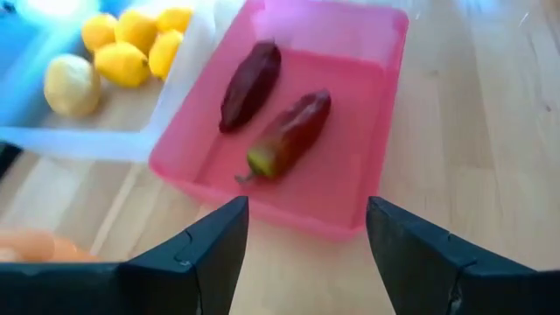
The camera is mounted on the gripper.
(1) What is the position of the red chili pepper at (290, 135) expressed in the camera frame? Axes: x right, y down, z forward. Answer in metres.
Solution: (0.008, -0.025, 0.276)
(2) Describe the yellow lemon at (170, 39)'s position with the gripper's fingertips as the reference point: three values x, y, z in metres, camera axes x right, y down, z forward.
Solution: (-0.146, -0.165, 0.232)
